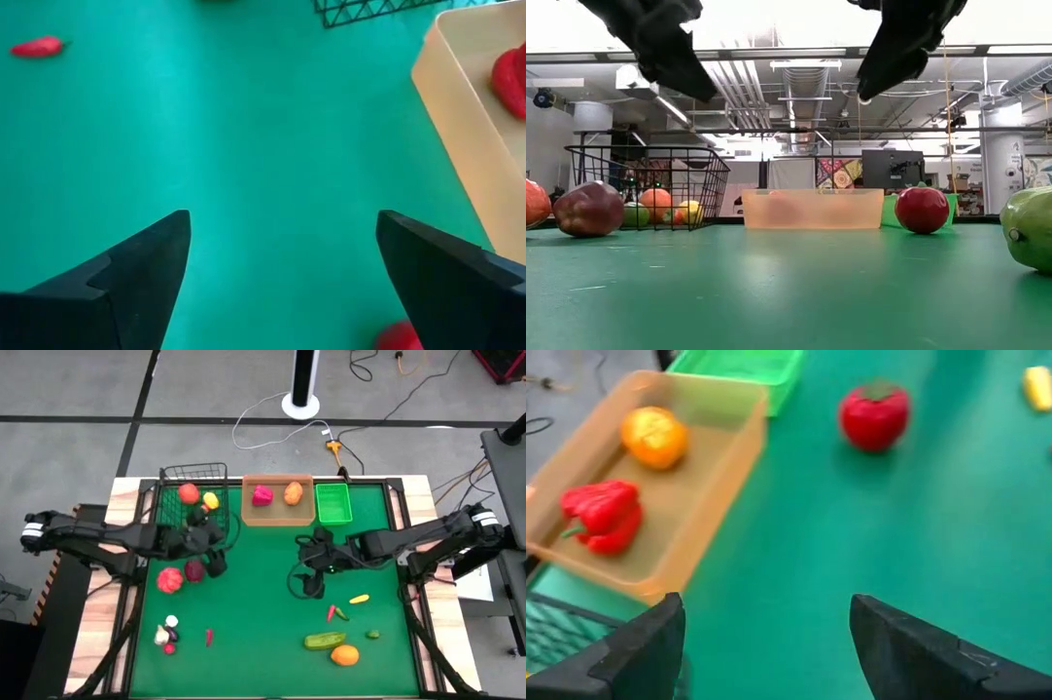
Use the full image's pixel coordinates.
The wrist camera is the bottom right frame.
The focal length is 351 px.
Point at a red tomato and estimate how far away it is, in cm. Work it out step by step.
Position in the image: (874, 415)
Opposite edges: (838, 417), (908, 417)
Size in the image = 908 − 838 = 70 px
Actual size ≈ 6.7 cm
Distance from the camera = focal length × actual size / size in the image = 351 × 6.7 / 70 = 33.6 cm
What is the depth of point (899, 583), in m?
0.298
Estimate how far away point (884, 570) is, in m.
0.307
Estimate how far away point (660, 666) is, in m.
0.082
